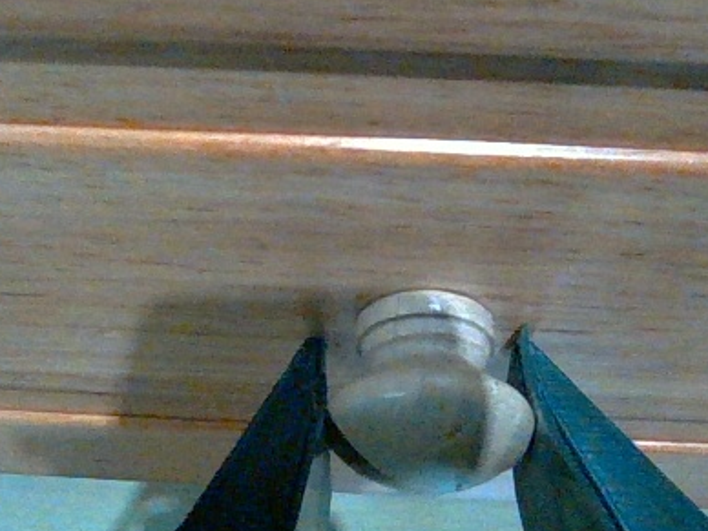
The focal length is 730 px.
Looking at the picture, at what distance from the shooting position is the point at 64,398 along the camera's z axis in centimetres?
12.2

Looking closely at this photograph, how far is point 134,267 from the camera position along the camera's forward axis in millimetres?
88

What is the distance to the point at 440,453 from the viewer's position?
8.4 cm

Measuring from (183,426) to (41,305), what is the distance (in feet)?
0.13

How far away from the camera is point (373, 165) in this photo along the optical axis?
0.07 metres

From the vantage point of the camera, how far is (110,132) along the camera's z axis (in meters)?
0.07

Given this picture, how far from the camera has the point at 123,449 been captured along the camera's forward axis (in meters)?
0.13

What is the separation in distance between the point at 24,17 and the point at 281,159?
0.03m

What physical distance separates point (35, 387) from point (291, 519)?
6.9 centimetres

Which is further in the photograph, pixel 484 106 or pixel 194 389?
pixel 194 389

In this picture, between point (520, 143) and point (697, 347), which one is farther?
point (697, 347)

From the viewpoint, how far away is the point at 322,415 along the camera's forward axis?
7.8 centimetres

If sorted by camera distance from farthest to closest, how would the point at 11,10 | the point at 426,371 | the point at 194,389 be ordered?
the point at 194,389, the point at 426,371, the point at 11,10

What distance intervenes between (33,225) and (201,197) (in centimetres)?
2.1

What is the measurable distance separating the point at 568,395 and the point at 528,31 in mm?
40

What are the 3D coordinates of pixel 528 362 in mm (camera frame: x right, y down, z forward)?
(20, 11, 84)

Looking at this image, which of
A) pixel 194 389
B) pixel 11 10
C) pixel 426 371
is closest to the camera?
pixel 11 10

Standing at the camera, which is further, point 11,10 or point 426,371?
point 426,371

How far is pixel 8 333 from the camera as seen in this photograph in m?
0.10

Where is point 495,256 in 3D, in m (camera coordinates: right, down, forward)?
(0.016, -0.001, 0.084)

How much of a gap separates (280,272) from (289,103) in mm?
26

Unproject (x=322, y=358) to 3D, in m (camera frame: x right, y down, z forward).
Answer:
(-0.004, 0.011, 0.084)

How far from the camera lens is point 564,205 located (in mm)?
77
